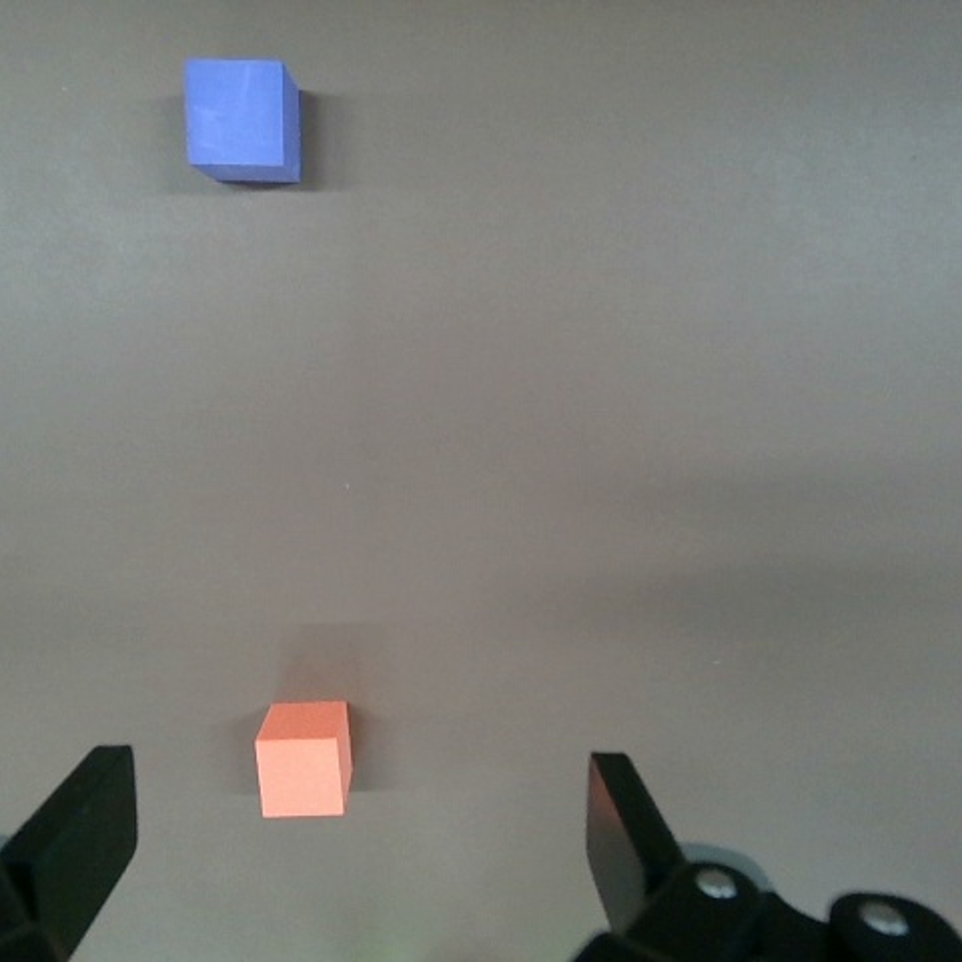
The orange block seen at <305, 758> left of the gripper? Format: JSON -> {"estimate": true}
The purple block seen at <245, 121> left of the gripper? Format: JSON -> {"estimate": true}
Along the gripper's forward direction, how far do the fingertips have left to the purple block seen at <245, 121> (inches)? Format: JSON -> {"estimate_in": 13.3}
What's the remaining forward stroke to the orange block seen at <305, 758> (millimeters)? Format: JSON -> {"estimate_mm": 383}
